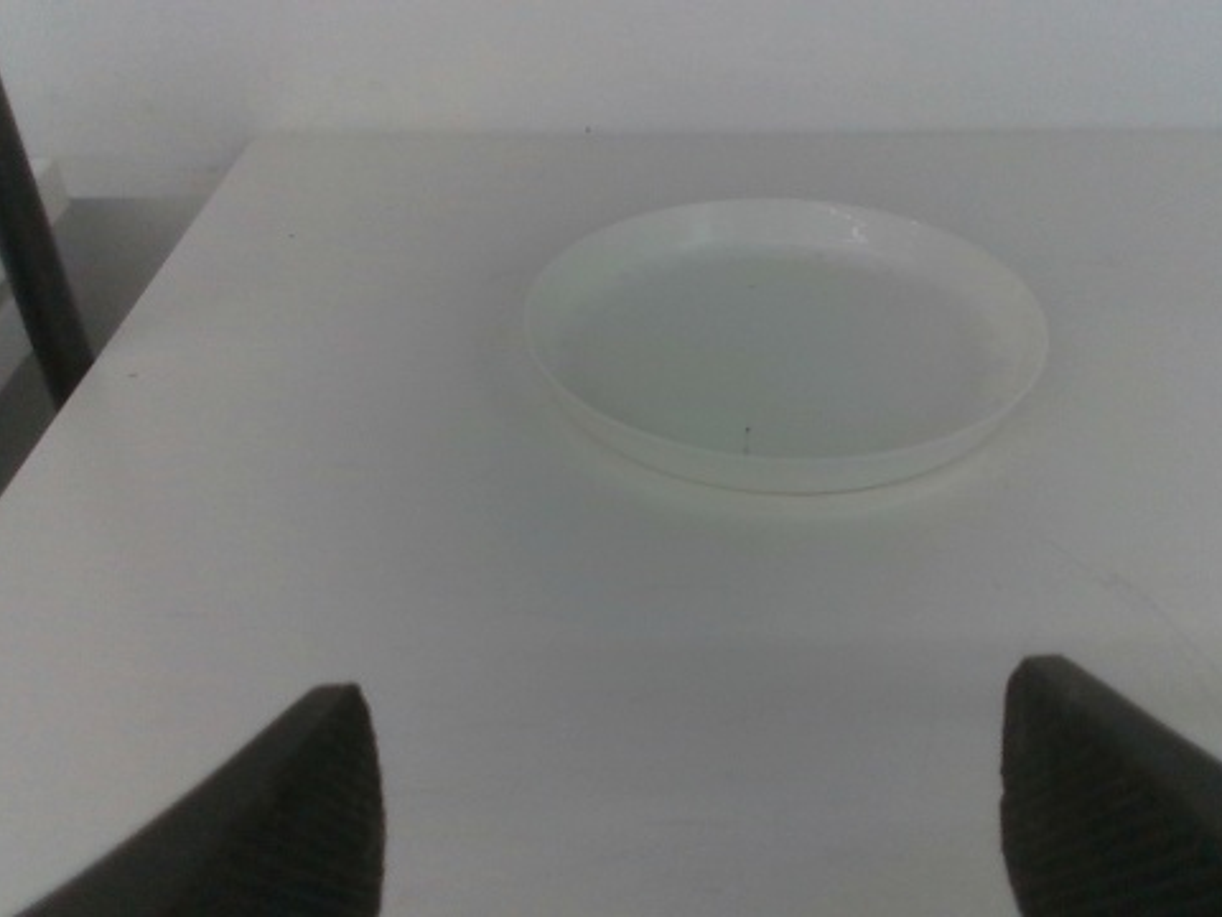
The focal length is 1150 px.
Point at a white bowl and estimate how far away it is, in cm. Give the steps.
Pixel: (790, 342)
Opposite edges: (528, 347), (1047, 347)
Size in the image = 1047 - 528 = 519 px
Real size ≈ 17.8 cm
Depth = focal length * real size / size in the image = 1150 * 17.8 / 519 = 39.4 cm
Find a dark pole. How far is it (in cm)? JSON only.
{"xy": [3, 189], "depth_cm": 37.6}
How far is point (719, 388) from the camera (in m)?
0.398
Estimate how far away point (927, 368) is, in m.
0.407
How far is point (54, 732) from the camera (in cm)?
28.0
